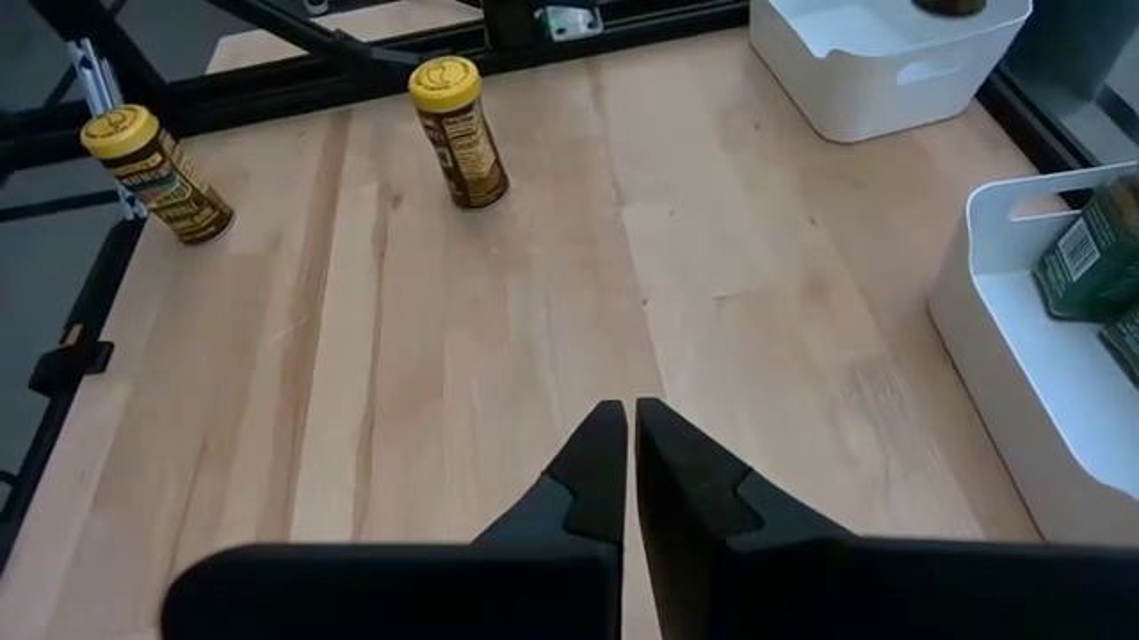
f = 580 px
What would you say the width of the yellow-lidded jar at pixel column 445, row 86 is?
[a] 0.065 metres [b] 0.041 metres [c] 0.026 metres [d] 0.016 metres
[b]

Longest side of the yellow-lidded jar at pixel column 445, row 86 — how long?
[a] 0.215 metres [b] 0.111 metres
[b]

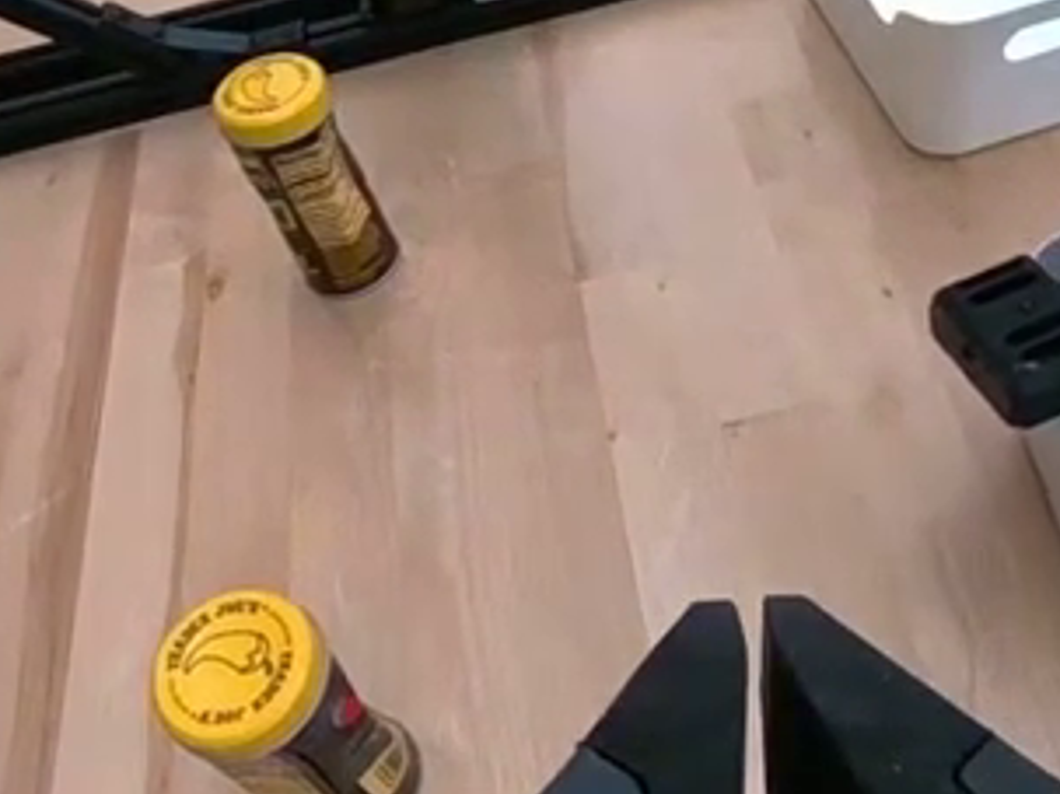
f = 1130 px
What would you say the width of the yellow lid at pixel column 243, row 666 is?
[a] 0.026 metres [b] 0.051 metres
[b]

